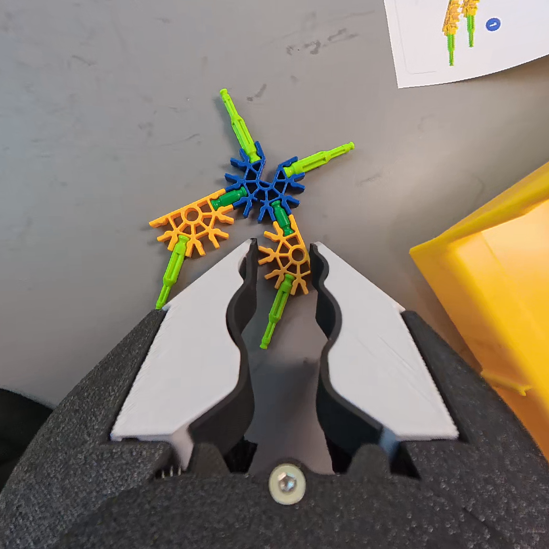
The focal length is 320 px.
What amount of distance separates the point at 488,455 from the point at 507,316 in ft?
0.22

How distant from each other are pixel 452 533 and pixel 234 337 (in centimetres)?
6.0

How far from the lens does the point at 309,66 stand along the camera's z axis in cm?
16.1

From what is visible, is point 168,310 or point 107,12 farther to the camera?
point 107,12

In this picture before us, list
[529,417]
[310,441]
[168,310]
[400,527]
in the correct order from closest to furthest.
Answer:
[400,527]
[168,310]
[529,417]
[310,441]

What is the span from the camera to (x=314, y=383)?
0.505ft

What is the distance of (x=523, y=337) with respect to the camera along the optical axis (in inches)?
4.24

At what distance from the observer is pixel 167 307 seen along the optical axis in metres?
0.10

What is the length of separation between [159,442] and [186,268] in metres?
0.10

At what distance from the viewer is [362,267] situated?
0.518ft

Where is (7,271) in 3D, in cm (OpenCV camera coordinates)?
(-11.9, -0.1, 14.8)

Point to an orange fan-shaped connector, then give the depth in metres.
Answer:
(287, 261), 0.153 metres

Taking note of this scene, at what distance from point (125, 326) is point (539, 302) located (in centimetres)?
20.5

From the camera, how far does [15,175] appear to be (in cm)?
15.0

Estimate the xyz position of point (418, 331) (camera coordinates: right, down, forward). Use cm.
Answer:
(4.0, 1.6, 8.6)

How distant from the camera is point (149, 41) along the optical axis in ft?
0.51

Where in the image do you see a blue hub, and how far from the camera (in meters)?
(264, 187), 0.149 meters

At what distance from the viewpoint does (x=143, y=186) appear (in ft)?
0.50

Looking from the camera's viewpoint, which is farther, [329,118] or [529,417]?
[329,118]
